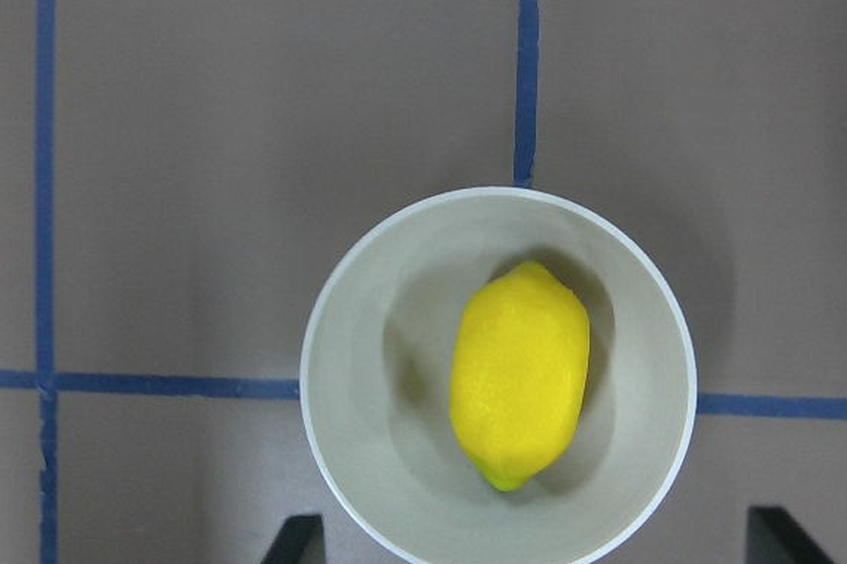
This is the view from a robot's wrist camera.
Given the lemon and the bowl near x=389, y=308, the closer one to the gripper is the lemon.
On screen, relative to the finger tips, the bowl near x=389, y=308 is higher.
